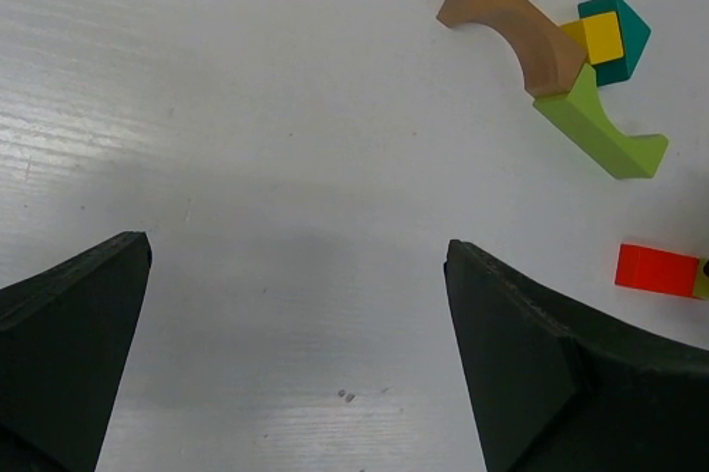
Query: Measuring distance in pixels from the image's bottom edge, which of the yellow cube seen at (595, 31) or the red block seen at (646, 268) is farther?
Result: The yellow cube.
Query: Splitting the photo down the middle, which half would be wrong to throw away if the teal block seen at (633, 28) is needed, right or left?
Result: Right.
